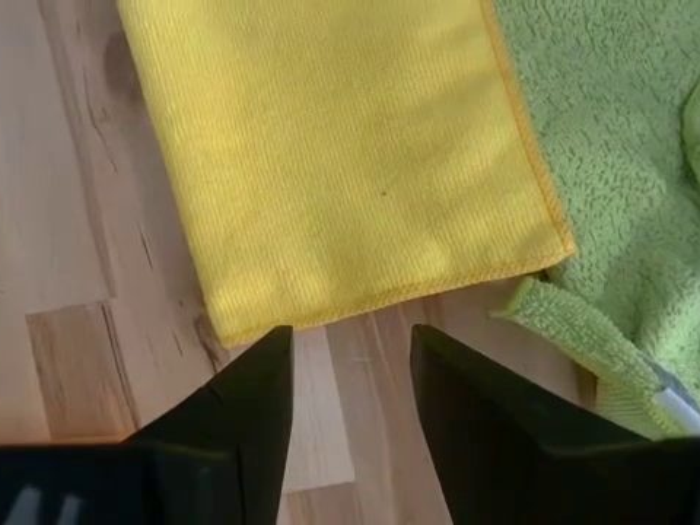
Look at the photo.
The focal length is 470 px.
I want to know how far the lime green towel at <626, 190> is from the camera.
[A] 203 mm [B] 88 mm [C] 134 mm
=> [A] 203 mm
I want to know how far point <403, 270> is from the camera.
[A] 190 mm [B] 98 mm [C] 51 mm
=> [A] 190 mm
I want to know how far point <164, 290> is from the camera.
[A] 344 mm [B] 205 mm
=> [B] 205 mm
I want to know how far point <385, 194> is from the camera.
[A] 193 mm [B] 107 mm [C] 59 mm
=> [A] 193 mm
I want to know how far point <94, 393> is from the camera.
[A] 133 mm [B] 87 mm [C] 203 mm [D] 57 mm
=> [C] 203 mm
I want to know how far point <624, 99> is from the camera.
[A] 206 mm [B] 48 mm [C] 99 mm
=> [A] 206 mm
